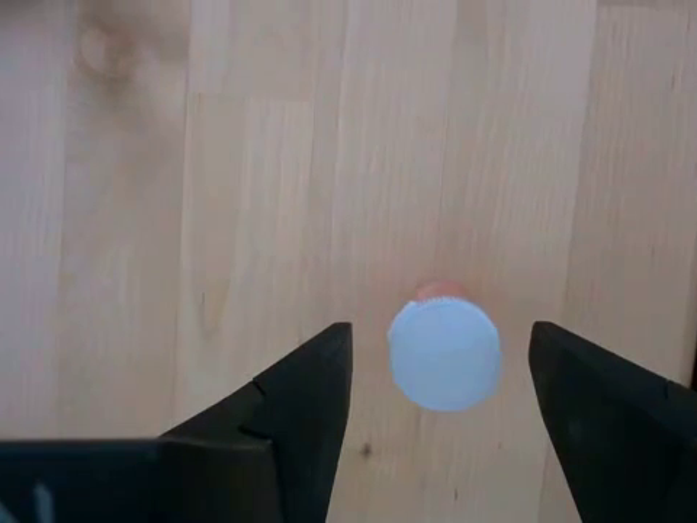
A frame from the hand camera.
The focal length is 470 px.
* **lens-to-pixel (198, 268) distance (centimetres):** 18.1
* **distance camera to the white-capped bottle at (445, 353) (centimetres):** 10.7
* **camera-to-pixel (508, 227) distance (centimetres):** 16.2
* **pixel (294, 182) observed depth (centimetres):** 17.3
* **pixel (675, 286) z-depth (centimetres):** 15.5
